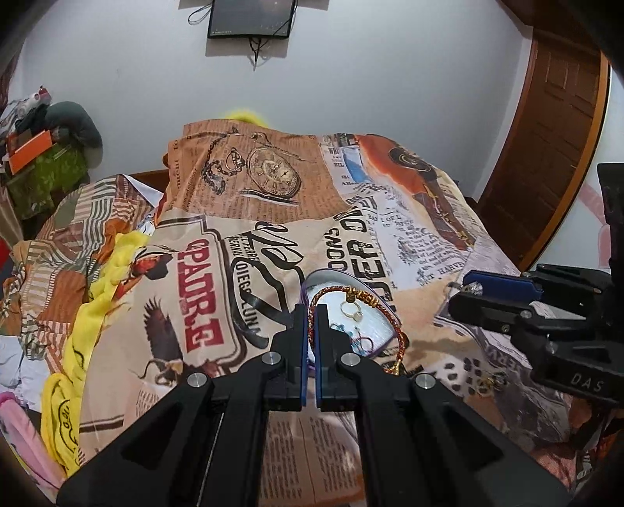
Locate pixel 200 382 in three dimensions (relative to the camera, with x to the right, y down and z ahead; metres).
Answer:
(-0.037, 0.043, 0.064)

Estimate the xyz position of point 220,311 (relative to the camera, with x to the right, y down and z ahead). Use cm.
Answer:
(-8.5, 5.6, 20.6)

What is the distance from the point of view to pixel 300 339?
92 mm

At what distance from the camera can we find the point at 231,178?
0.42m

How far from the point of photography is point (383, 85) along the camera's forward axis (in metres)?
1.13

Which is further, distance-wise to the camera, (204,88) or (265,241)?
(204,88)

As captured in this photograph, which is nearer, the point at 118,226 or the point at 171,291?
the point at 171,291

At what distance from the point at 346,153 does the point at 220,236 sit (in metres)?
0.48

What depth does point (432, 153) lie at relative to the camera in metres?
1.54

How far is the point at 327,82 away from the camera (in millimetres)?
1079

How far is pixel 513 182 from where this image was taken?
1.42 metres

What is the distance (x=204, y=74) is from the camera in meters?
0.89

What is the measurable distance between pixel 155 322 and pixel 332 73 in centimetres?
137.3

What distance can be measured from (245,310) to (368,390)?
0.575 feet

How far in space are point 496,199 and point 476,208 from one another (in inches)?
10.43

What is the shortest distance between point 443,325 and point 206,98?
1358 millimetres

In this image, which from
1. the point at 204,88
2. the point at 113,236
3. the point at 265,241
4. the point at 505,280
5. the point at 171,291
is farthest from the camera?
the point at 204,88

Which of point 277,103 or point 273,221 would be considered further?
point 277,103

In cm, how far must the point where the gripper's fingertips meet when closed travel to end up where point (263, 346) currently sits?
10.1

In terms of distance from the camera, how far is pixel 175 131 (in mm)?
1049

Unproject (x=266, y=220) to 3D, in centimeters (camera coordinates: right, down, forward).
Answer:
(-8.3, -5.5, 42.5)

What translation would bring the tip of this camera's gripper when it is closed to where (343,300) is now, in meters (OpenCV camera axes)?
(0.031, 0.013, 0.100)

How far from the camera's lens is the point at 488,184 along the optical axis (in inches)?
67.19

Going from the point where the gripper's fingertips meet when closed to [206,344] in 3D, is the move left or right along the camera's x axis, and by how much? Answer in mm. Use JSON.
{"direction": "left", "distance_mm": 90}

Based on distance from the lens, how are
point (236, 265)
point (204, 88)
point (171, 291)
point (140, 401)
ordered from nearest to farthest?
1. point (140, 401)
2. point (171, 291)
3. point (236, 265)
4. point (204, 88)

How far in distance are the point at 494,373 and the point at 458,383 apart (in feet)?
0.18

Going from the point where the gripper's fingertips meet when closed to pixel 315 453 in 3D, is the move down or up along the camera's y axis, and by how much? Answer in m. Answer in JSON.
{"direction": "down", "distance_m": 0.117}
